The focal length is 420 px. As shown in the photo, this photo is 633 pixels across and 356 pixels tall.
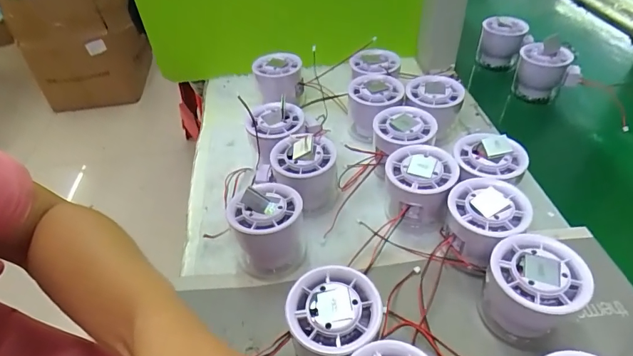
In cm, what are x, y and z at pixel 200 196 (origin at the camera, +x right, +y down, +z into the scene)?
(-11.5, 1.9, 41.3)

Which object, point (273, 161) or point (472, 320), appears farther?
point (273, 161)

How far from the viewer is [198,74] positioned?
1.954 feet

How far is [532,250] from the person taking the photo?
27.1cm

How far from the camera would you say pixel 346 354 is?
232 mm

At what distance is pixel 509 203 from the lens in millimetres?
297

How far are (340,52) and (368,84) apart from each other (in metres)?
0.05

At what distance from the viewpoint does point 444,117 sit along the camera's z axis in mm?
419

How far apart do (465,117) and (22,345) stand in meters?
0.50

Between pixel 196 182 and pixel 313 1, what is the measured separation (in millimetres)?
218

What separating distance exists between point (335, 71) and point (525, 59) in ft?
0.84

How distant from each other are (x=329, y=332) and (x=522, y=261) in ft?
0.44

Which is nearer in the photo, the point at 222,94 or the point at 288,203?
the point at 288,203

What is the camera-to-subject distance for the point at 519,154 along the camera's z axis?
338 millimetres

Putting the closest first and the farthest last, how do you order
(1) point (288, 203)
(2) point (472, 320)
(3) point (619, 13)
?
(2) point (472, 320)
(1) point (288, 203)
(3) point (619, 13)

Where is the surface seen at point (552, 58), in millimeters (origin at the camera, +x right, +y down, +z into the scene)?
(276, -139, 484)

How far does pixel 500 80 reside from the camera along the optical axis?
0.60 metres

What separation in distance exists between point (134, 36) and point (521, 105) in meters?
2.02

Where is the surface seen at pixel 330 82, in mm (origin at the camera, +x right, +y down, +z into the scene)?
(21, -147, 637)

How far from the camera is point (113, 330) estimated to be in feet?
0.70

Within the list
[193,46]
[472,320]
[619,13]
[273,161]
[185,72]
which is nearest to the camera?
[472,320]

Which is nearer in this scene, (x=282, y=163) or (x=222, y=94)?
(x=282, y=163)

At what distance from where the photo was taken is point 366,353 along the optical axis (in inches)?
9.13
